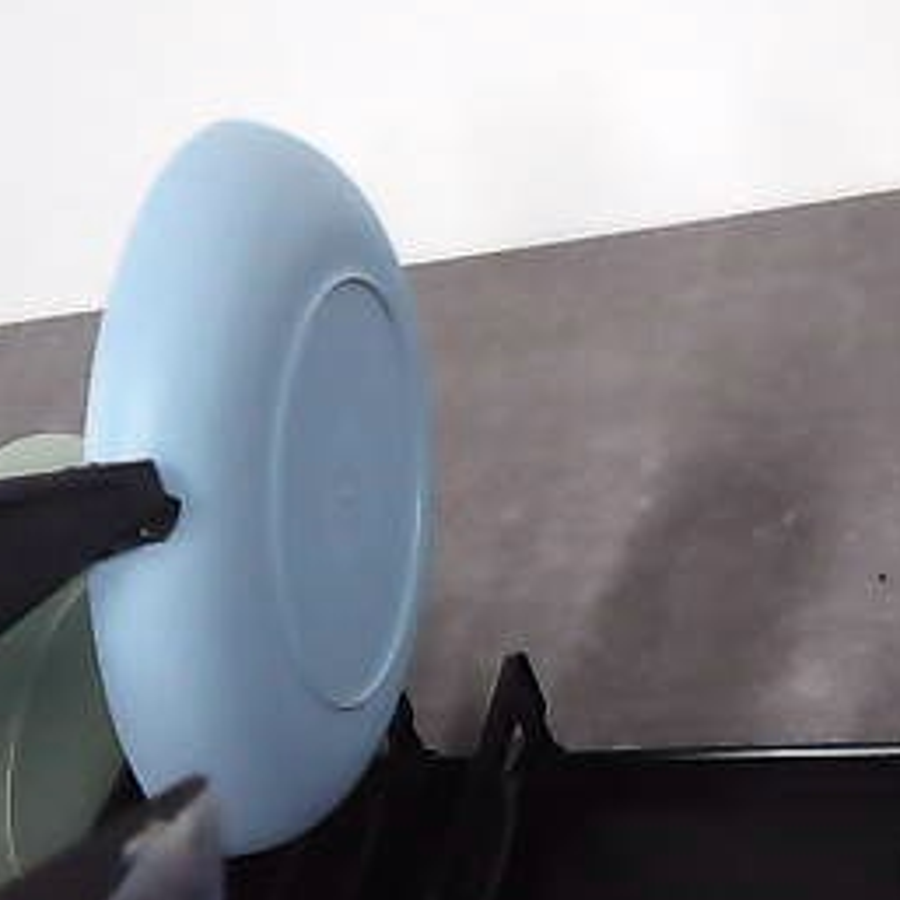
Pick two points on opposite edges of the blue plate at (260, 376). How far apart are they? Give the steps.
Actual size: about 18.1 cm
Edge pixels: (257, 127), (257, 849)
Apparent size = 849 - 127 = 722 px
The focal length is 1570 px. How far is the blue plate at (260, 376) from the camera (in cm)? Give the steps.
Distance from the camera = focal length * actual size / apparent size = 1570 * 18.1 / 722 = 39.4 cm
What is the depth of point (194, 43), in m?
0.857
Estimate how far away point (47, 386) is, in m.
0.933
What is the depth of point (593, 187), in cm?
86.9
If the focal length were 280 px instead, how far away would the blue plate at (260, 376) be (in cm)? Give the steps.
Distance from the camera = focal length * actual size / apparent size = 280 * 18.1 / 722 = 7.0 cm
